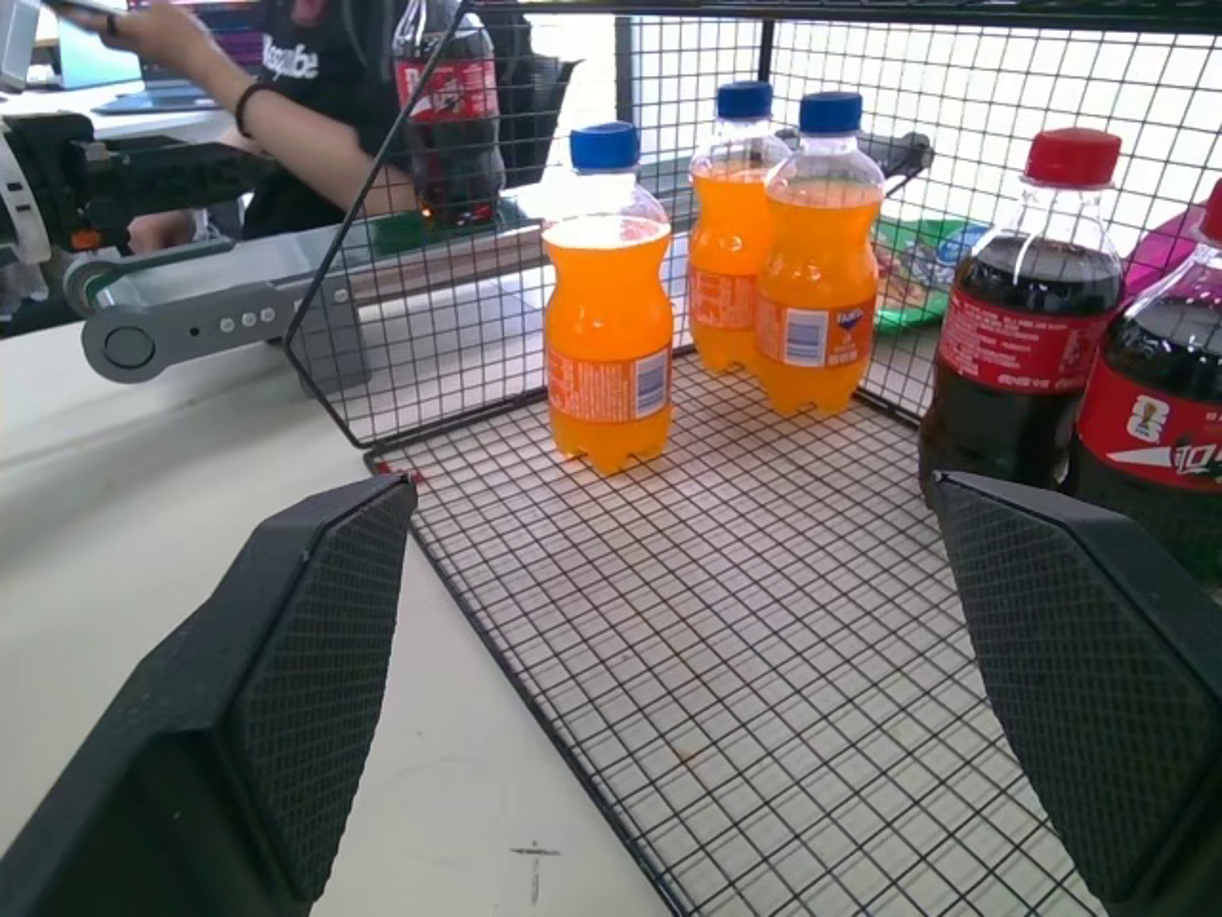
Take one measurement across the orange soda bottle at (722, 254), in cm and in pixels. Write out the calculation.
Physical span ≈ 15.9 cm
Edges: (704, 363), (753, 81)
Span in the image = √((753 - 704)² + (363 - 81)²) = 286 px
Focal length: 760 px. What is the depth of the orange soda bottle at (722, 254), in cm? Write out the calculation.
Distance from the camera = focal length × physical span / span in the image = 760 × 15.9 / 286 = 42.3 cm
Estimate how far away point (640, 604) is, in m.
0.310
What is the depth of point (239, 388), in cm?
48.1
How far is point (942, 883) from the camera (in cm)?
21.5
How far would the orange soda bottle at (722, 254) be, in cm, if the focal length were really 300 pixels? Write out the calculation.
Distance from the camera = focal length × physical span / span in the image = 300 × 15.9 / 286 = 16.7 cm
